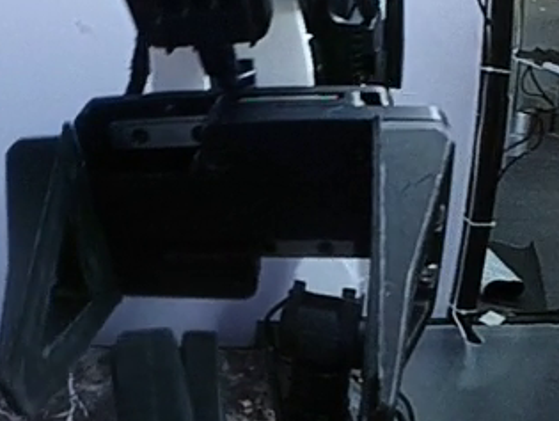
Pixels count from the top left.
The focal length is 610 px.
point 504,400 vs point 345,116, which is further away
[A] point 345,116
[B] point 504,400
[B]
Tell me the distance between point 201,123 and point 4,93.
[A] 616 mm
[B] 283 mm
[A]
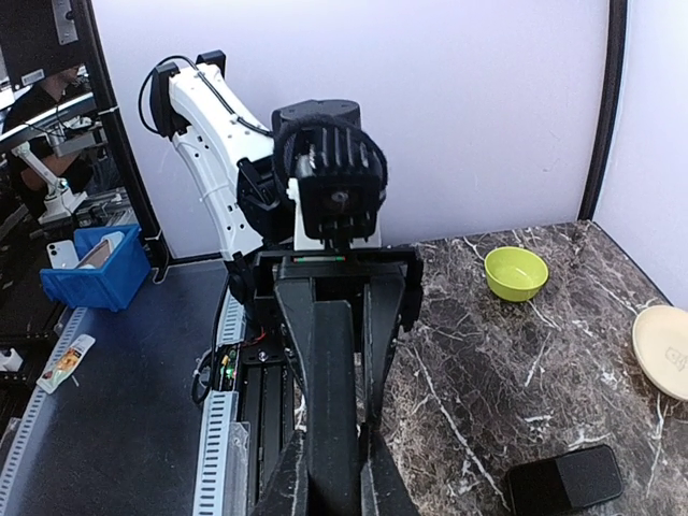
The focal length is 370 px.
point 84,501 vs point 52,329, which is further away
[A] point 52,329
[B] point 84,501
[A]
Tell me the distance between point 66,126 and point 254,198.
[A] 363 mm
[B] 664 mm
[B]
